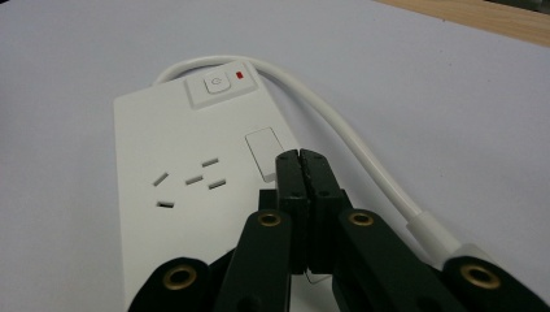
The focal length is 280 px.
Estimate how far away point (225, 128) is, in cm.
14.2
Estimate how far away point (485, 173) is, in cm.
14.3
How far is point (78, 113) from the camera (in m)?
0.195
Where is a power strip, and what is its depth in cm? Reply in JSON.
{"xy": [203, 131], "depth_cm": 14.2}
